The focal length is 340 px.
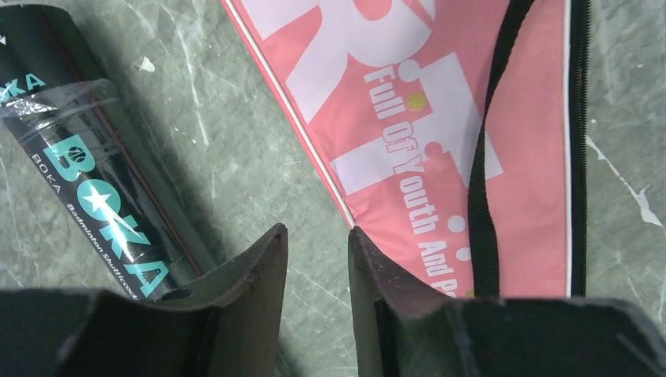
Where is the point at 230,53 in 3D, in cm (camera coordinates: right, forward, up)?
(-7.0, 23.2, 9.4)

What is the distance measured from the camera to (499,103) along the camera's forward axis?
0.675ft

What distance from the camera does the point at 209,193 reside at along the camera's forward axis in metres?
0.274

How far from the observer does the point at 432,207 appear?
8.98 inches

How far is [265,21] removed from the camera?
0.687 ft

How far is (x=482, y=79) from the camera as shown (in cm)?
20.3

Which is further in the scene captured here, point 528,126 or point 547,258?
point 547,258

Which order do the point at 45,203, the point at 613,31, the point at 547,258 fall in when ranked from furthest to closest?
the point at 45,203
the point at 547,258
the point at 613,31

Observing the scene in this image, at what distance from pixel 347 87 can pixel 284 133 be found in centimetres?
5.9

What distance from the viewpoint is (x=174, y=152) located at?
0.265m

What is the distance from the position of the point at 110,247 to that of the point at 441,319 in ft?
0.823

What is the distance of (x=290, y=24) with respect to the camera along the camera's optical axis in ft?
0.678

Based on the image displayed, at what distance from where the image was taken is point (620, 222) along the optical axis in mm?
231

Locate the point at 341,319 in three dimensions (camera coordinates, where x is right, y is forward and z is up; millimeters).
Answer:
(8, 299, -114)

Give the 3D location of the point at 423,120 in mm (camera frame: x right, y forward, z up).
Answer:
(58, 215, 44)

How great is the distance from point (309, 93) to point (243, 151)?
7.2cm

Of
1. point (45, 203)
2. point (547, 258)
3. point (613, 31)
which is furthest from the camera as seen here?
point (45, 203)

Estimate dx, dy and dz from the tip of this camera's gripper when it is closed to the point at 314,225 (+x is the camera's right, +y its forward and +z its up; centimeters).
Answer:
(-0.8, 12.0, -1.0)

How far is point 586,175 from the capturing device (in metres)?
0.224

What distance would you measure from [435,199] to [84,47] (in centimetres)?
25.5

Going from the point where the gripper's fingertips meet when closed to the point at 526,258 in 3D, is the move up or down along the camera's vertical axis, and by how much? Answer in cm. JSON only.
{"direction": "down", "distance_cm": 3.0}

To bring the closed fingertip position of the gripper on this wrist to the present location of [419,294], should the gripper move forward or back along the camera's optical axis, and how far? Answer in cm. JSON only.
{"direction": "back", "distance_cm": 7.4}

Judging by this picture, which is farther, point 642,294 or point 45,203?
point 45,203

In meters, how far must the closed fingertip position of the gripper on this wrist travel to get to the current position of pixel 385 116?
0.102

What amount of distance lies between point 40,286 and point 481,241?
423 mm

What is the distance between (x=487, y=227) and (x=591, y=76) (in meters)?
0.111

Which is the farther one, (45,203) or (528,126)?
(45,203)
